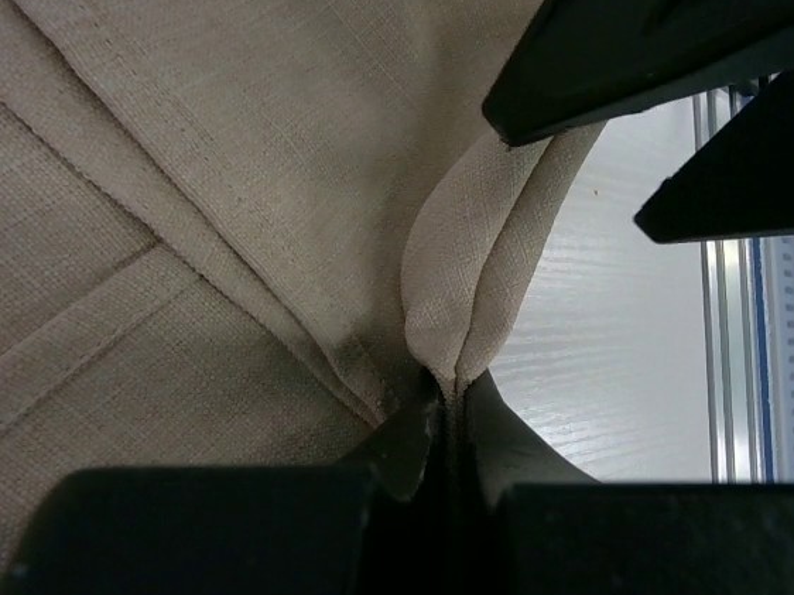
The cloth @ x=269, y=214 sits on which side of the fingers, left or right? left
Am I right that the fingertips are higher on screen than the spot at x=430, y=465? Yes.
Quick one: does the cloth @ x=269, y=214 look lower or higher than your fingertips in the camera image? Higher.
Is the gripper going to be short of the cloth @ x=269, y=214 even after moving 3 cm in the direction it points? No.
